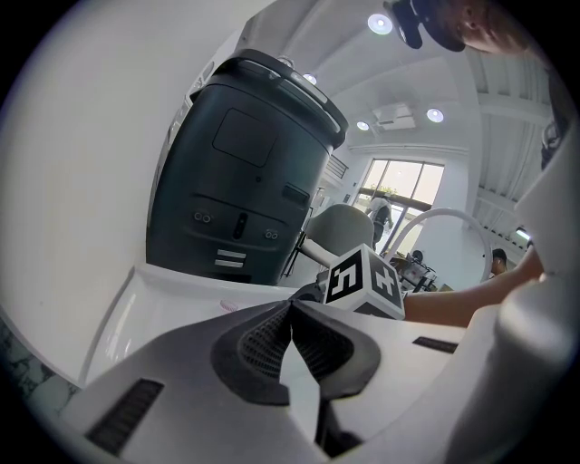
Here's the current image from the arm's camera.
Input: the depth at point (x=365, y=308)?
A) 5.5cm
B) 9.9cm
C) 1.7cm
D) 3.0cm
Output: B) 9.9cm
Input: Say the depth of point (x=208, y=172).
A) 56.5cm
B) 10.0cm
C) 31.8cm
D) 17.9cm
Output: C) 31.8cm
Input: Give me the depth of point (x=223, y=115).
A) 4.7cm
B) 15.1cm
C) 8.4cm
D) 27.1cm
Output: D) 27.1cm
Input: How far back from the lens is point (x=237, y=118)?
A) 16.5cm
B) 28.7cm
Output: B) 28.7cm
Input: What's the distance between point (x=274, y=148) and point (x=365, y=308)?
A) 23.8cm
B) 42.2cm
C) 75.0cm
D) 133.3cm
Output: B) 42.2cm
